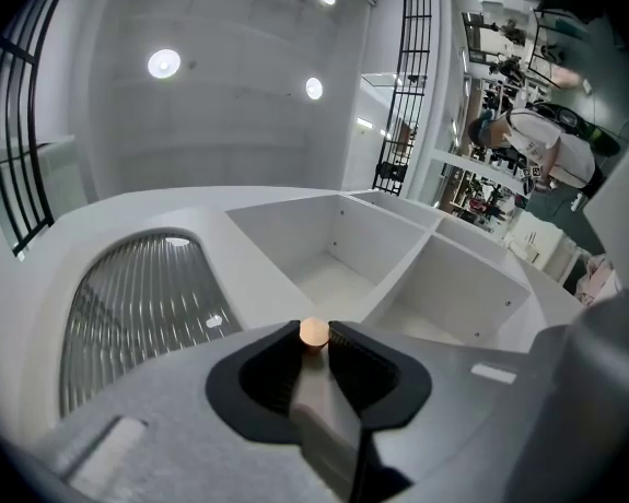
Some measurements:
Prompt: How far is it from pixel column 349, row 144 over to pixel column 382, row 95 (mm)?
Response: about 2352 millimetres

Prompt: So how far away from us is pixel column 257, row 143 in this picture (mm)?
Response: about 3861 millimetres

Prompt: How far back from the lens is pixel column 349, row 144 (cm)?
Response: about 470.6 centimetres

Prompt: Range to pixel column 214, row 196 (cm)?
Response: about 112.7 centimetres

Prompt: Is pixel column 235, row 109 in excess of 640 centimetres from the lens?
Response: no

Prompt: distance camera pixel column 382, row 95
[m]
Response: about 4.111 metres

